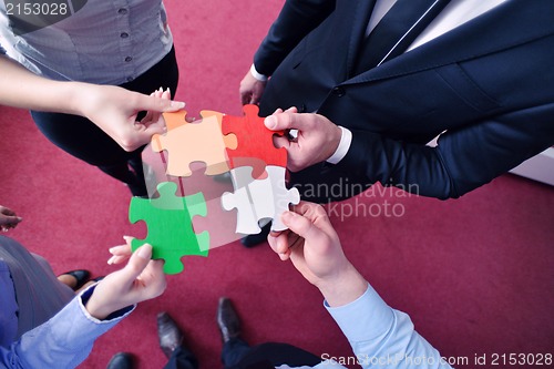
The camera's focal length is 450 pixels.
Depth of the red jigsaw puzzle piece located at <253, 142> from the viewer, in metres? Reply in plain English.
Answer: Approximately 0.64 m.
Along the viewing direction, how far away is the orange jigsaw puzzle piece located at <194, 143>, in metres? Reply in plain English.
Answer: It's about 0.63 m away.
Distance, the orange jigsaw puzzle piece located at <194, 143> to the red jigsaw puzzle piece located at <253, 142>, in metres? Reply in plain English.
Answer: That's roughly 0.08 m.
